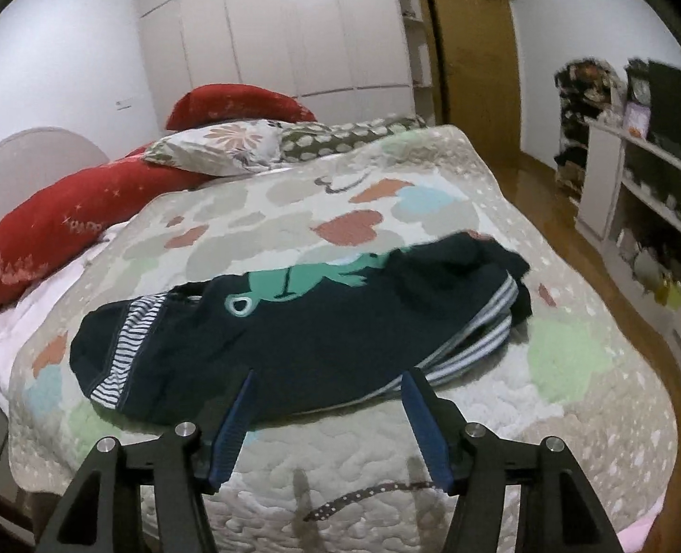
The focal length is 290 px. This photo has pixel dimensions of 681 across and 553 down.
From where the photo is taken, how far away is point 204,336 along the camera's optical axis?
22.8cm

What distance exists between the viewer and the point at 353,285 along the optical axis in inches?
10.15

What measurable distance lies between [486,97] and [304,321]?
9.578 feet

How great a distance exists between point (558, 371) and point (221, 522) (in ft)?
0.851

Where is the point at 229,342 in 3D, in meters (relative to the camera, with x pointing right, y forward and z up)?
(-0.093, 0.225, -0.055)

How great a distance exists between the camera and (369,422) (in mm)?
166

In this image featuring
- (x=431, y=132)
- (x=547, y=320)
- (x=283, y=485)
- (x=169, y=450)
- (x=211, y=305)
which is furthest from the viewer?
(x=431, y=132)

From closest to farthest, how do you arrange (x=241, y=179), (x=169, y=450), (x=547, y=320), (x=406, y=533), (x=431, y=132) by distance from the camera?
(x=169, y=450) → (x=406, y=533) → (x=547, y=320) → (x=431, y=132) → (x=241, y=179)

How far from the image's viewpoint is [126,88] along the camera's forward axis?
1.434m

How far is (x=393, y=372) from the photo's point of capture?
17.8cm

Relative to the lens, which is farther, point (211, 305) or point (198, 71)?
point (198, 71)

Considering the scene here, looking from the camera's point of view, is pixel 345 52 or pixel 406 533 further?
pixel 345 52

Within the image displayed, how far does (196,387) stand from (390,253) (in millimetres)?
202

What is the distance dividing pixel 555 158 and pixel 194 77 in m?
2.847

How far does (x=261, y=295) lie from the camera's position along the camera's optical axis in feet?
0.880

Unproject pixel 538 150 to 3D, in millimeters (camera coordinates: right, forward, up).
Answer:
(1931, 2137, 1265)

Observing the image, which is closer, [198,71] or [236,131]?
[236,131]

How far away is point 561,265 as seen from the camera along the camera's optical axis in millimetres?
280

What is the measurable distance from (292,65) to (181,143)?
5.059ft

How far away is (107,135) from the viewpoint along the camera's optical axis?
4.477 ft

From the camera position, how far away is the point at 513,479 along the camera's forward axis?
0.053 m

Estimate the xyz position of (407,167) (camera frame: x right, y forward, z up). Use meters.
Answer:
(0.137, 0.549, 0.223)

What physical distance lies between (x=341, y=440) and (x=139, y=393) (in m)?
0.162
